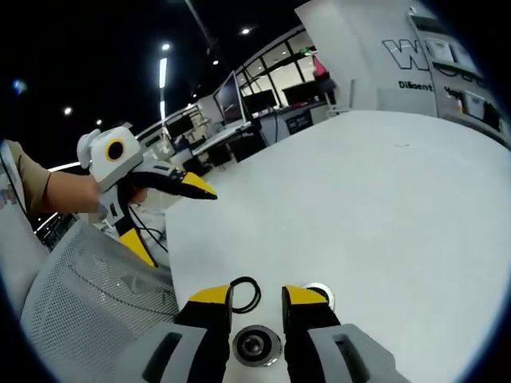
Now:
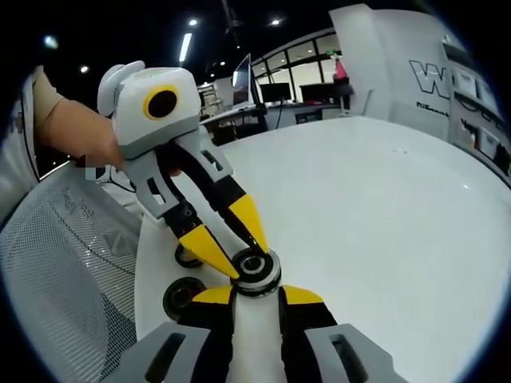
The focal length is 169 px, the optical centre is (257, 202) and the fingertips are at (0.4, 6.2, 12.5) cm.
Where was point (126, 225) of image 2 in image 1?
[145, 271]
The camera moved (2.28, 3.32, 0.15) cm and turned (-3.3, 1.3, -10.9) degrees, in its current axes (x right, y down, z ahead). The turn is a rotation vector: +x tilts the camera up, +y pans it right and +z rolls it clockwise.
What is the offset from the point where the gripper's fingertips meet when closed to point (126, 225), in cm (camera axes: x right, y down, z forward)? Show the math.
In image 1: (145, 271)
Lens distortion: too large to triangulate
Depth by eye ≈ 23.7 cm
Right of the camera ≈ -23.6 cm
Down from the camera ≈ 4.1 cm
From the fingertips = (right, down, depth) - fingertips = (-23.6, 4.1, 23.7) - (0.4, 6.2, 12.5) = (-24.0, -2.1, 11.2) cm
Would closing now pinch that exact spot? no
